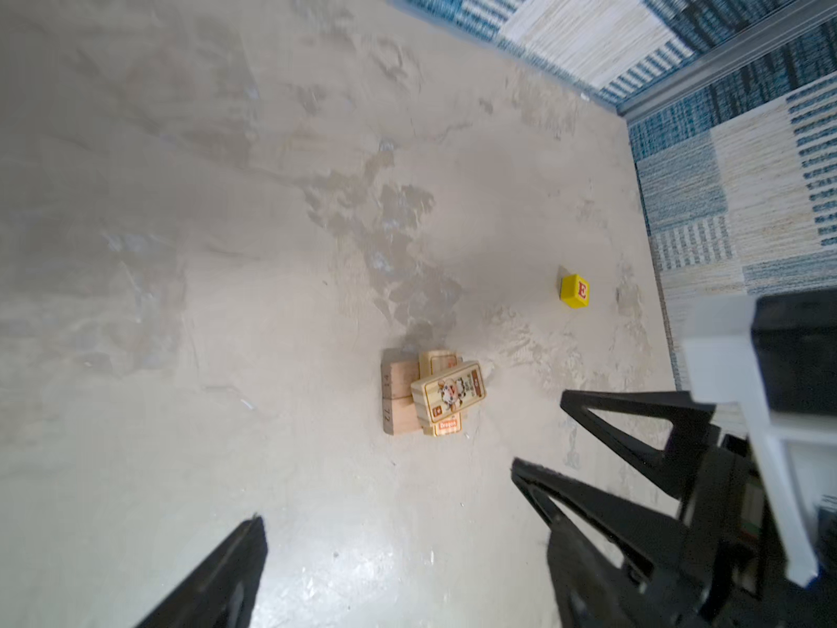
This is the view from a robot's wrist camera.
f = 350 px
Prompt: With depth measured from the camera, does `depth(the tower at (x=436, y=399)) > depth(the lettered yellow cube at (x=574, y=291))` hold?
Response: no

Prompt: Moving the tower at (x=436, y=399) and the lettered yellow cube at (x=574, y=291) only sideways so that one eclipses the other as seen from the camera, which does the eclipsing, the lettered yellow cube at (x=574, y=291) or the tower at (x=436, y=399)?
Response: the tower

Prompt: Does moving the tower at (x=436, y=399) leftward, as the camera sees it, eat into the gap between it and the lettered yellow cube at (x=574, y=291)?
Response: no

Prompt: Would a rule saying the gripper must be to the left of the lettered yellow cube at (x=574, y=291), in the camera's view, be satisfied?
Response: yes

